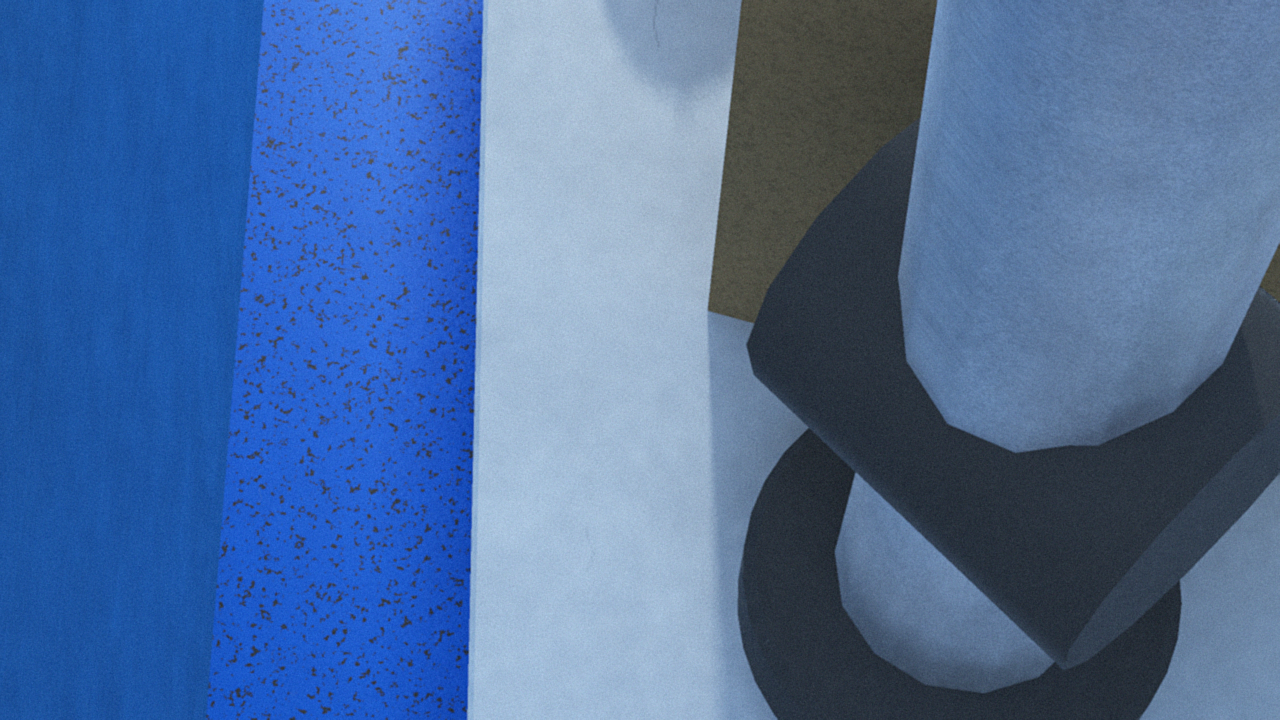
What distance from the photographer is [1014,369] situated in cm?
50.7

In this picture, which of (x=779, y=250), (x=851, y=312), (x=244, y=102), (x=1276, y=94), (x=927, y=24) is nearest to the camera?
(x=1276, y=94)

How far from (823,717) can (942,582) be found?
8.1 centimetres

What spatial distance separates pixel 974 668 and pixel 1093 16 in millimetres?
334

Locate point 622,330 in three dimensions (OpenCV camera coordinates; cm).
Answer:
(-0.6, -1.0, 79.0)

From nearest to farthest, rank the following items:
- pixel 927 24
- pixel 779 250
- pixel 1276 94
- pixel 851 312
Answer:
pixel 1276 94, pixel 851 312, pixel 927 24, pixel 779 250

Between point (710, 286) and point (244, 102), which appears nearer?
point (710, 286)

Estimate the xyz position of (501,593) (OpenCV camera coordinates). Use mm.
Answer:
(-46, 78, 741)

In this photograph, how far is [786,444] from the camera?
77.1cm

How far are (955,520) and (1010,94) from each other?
0.173 m

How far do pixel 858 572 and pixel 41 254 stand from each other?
1.558 feet

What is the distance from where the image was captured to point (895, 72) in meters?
0.646

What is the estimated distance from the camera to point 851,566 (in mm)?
681

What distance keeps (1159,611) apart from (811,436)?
4.89 inches

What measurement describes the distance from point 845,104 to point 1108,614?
184 millimetres

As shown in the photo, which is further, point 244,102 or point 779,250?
point 244,102

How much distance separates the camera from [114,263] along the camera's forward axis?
3.789 feet

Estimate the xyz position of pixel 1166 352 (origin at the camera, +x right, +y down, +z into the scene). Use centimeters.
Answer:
(11.6, -0.2, 49.3)

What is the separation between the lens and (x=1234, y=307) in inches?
19.42

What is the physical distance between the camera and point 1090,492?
534 millimetres

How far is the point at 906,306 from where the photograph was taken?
545mm

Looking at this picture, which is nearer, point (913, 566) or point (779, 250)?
point (913, 566)

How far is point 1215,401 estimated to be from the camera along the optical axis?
531 millimetres
